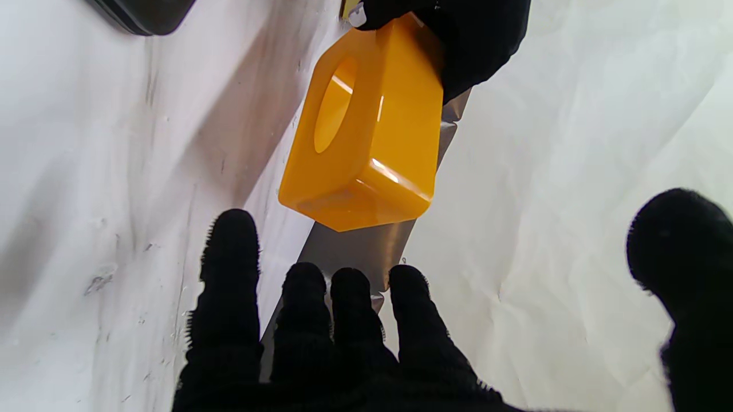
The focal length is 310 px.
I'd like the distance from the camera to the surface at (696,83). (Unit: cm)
64.9 centimeters.
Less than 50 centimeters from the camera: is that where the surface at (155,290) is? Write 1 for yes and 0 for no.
1
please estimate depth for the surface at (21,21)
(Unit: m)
0.113 meters.
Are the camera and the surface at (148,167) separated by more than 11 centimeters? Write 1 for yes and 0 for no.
1
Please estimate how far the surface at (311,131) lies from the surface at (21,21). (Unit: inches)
6.8 inches.
